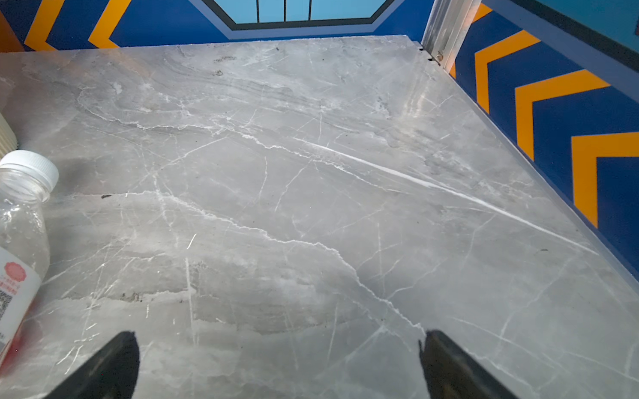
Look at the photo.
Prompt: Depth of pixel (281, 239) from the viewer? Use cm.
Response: Approximately 20.2 cm.

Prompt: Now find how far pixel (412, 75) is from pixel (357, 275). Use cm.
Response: Approximately 26.2 cm.

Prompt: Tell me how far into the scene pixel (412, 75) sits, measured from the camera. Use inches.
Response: Approximately 14.1 in.

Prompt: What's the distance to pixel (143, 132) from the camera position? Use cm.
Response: Approximately 25.1 cm.

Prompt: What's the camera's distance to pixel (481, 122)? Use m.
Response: Approximately 0.310 m.

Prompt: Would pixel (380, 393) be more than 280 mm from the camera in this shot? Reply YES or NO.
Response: NO.

